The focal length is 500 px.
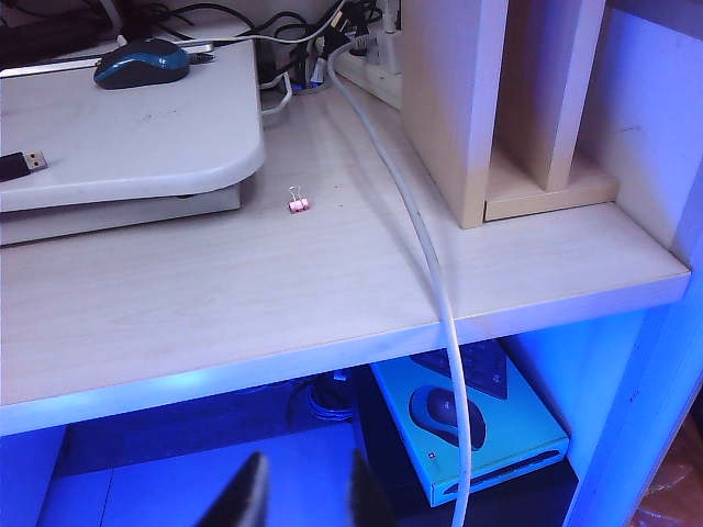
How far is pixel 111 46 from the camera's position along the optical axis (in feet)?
2.07

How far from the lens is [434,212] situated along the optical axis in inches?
15.79

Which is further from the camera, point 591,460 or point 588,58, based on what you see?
point 591,460

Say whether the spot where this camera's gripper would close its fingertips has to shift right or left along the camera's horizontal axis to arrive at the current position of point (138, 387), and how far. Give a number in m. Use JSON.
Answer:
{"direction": "left", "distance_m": 0.119}

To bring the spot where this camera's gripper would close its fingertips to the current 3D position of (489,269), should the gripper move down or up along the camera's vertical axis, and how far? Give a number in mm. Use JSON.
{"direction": "up", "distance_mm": 32}

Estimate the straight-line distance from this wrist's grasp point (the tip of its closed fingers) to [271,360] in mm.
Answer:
208

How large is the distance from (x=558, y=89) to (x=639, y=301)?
15.0 cm

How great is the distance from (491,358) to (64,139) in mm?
469

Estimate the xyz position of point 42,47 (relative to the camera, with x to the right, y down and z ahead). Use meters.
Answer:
(-0.389, -0.264, 0.616)

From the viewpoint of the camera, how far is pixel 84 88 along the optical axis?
0.52 m

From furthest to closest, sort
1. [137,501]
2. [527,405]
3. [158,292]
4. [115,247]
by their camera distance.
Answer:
[137,501] → [527,405] → [115,247] → [158,292]

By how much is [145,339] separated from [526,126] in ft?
1.03

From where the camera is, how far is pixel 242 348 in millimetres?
303

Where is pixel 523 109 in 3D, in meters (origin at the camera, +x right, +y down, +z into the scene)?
(0.128, -0.119, 0.389)

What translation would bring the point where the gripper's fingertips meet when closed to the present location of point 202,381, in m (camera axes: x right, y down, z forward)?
(-0.084, 0.034, 0.203)

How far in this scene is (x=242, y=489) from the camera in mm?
84

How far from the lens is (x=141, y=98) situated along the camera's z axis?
48.2cm

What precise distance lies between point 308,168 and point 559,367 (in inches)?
12.31

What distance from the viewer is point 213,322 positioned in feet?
1.06

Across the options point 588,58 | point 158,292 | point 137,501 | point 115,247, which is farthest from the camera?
point 137,501

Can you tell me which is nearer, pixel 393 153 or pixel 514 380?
pixel 393 153

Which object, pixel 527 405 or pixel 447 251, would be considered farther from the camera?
pixel 527 405

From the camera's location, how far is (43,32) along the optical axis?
624 millimetres

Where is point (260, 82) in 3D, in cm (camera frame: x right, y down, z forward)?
(-12.2, -22.6, 63.1)

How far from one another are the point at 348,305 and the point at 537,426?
11.22 inches

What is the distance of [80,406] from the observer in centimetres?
29.3

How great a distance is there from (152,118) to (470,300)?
1.046 ft
